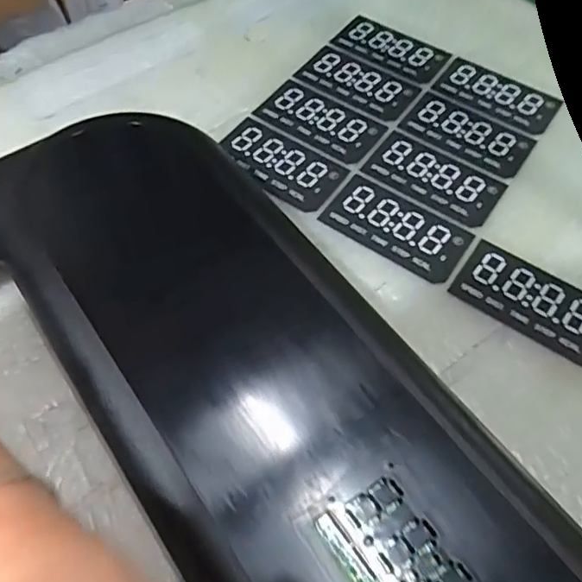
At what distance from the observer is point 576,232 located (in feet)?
1.15

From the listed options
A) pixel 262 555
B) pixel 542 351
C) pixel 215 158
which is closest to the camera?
pixel 262 555

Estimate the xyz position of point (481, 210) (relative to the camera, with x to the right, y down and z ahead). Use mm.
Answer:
(128, -54, 359)

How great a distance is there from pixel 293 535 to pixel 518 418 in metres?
0.14

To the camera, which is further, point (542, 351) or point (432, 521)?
point (542, 351)

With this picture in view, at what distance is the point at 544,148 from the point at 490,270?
12.2 cm

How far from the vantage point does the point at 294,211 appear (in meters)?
0.36

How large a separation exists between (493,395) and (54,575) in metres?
0.23

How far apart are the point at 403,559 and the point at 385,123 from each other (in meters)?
0.30

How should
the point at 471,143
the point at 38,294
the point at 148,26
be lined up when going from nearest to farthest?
1. the point at 38,294
2. the point at 471,143
3. the point at 148,26

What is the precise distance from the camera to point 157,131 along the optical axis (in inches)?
12.94

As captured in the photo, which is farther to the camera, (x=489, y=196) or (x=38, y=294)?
(x=489, y=196)

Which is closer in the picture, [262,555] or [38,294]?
[262,555]

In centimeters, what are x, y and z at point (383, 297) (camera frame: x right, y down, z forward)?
(5.6, 0.4, 32.3)

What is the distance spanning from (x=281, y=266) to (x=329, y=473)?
0.21 metres

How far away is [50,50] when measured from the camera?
44.2 centimetres

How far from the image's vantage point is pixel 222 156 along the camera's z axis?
34.1 centimetres

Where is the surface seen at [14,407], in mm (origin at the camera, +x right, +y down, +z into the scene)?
(-148, 62, 290)

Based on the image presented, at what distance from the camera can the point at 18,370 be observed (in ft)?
0.98

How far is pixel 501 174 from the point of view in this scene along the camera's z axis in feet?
1.23

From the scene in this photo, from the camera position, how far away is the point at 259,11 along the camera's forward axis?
1.551 feet

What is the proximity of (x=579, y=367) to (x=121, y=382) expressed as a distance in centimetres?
24.5

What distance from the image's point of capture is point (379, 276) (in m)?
0.33
